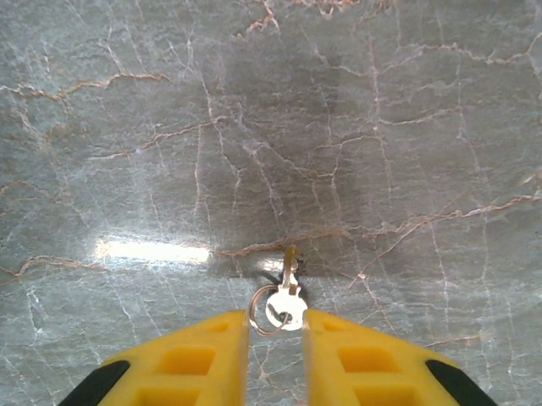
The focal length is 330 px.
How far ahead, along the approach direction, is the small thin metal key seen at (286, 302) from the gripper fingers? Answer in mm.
16 millimetres
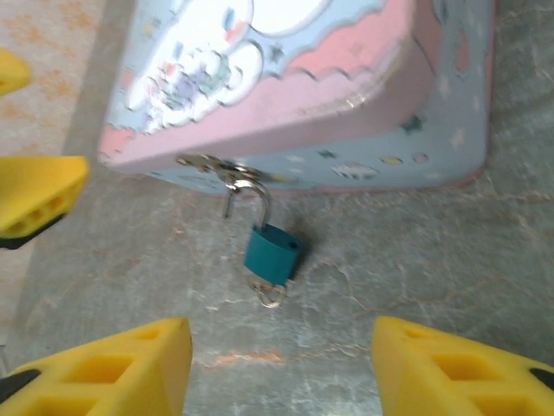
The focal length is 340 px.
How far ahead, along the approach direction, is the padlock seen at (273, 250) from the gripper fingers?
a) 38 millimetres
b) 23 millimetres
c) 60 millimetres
c)
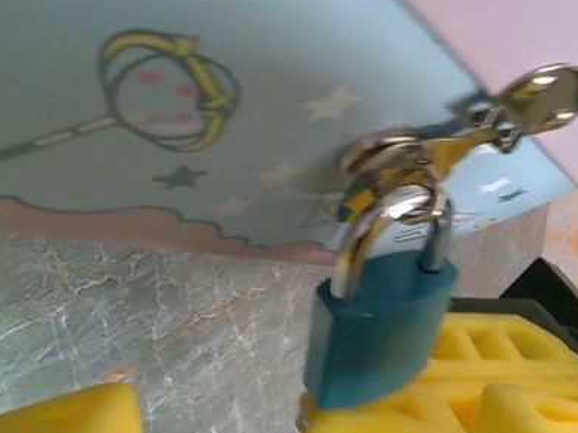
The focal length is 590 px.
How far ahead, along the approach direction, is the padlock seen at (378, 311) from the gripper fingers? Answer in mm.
8 millimetres
